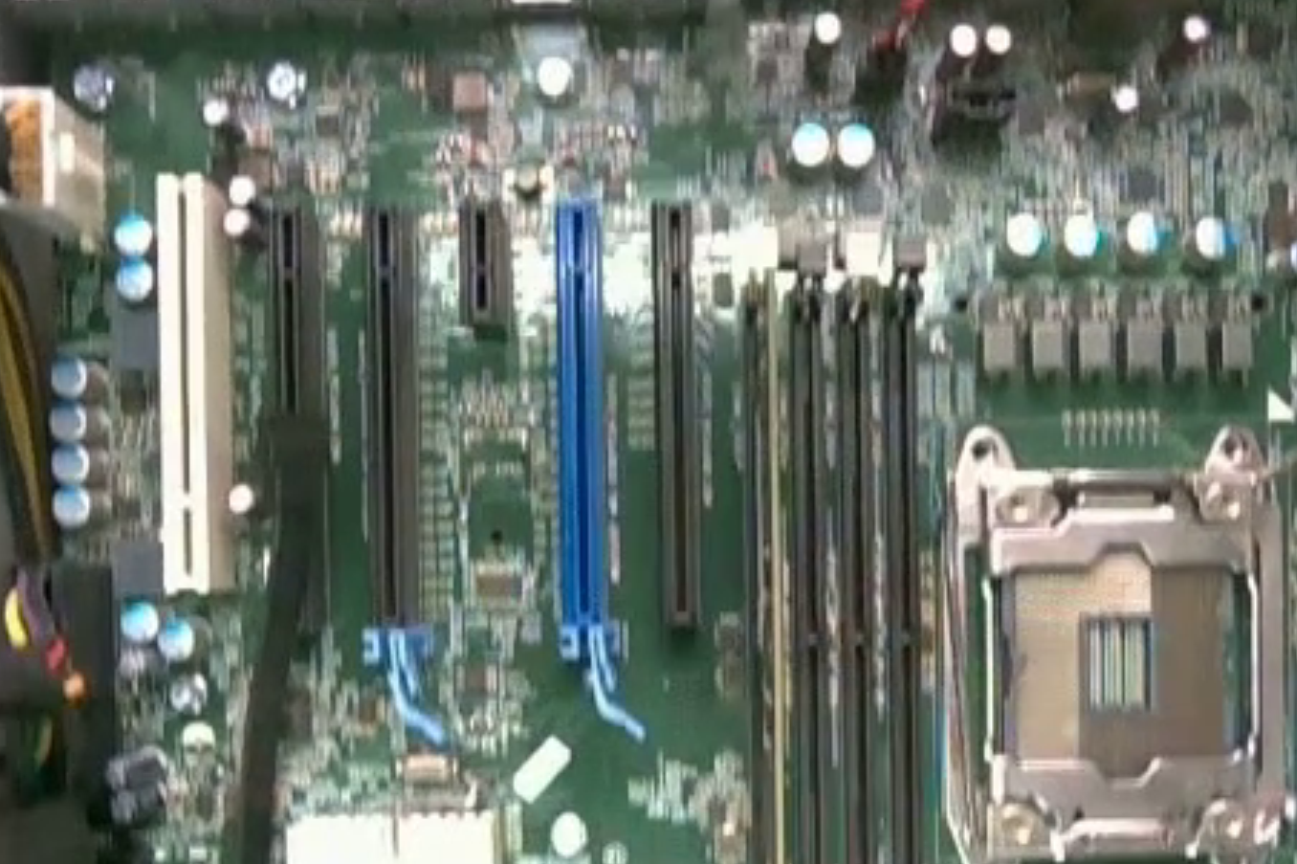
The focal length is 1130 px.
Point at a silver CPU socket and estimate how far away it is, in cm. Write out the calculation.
Location: (1114, 595)
Edges: (1108, 471), (1119, 855)
Size in pixels = √((1119 − 1108)² + (855 − 471)²) = 384 px
True size ≈ 8.5 cm
Distance from the camera = focal length × true size ÷ size in pixels = 1130 × 8.5 ÷ 384 = 25.0 cm
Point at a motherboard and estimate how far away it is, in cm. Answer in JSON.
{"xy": [816, 394], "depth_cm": 24.9}
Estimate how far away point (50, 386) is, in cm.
24.2
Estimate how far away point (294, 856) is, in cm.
24.1
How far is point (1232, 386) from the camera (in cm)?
25.2
